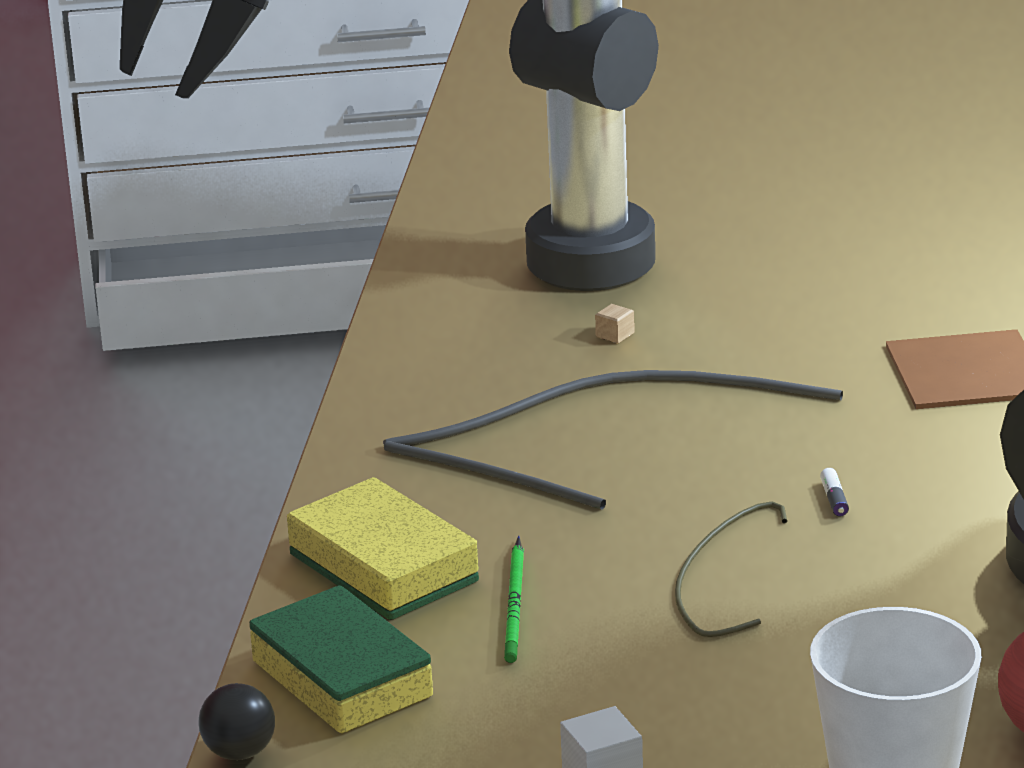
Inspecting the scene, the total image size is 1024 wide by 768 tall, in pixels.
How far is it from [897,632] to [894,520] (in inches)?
10.64

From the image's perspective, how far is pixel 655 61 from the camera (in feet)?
7.36

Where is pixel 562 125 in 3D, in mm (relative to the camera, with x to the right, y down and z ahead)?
(36, -182, 2244)

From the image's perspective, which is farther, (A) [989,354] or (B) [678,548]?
(A) [989,354]

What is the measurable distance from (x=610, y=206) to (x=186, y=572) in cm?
119.5

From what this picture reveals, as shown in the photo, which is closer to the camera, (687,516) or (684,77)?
(687,516)

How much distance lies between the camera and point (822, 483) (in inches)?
79.38

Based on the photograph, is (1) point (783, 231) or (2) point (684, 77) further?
(2) point (684, 77)

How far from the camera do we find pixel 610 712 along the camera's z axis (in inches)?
68.80

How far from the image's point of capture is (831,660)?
1705mm

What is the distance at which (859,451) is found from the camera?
2.06m

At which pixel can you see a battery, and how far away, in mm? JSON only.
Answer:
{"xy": [834, 492], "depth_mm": 1994}

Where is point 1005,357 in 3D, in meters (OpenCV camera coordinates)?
(0.335, -0.018, 2.156)

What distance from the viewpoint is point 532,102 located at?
258.8 centimetres

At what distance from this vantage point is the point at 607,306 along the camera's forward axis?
87.21 inches

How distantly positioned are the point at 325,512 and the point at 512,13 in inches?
35.62

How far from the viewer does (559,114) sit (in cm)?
224.1

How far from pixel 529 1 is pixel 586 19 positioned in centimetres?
5.7
